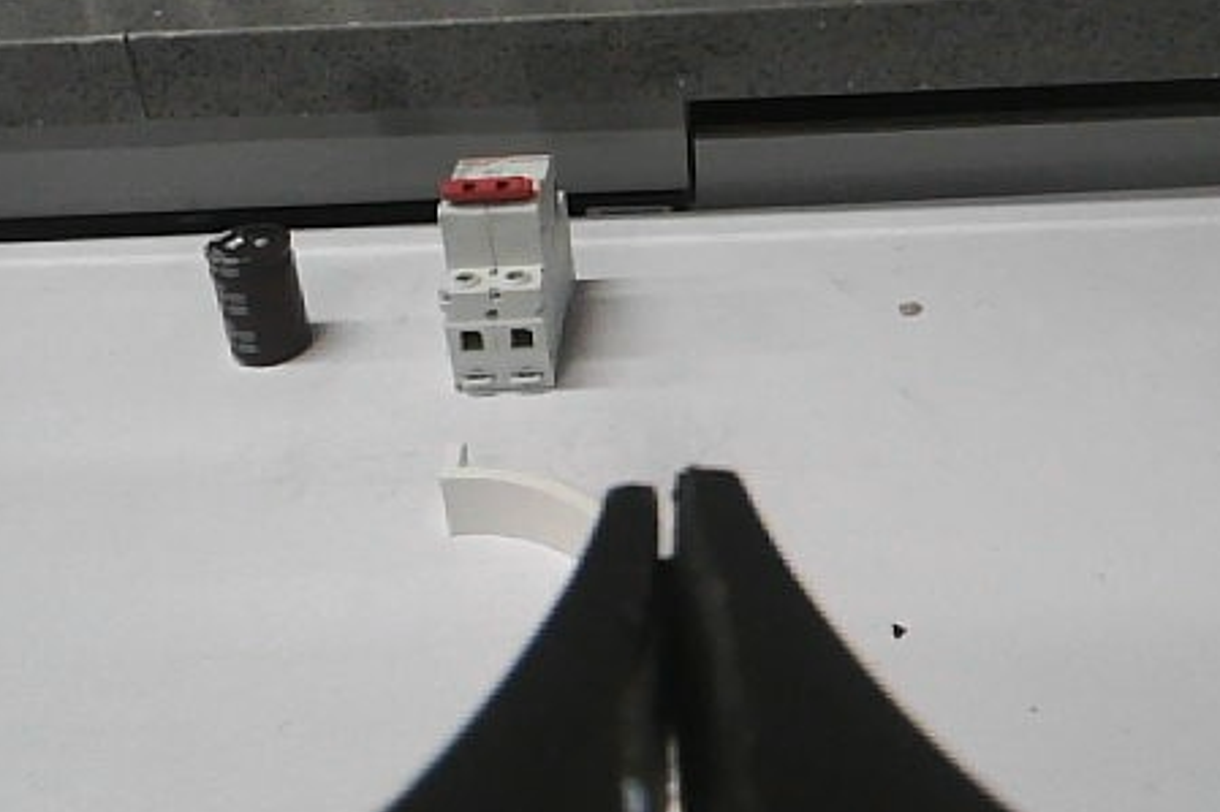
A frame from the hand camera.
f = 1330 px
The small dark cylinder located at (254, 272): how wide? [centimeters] Close to 2.7cm.
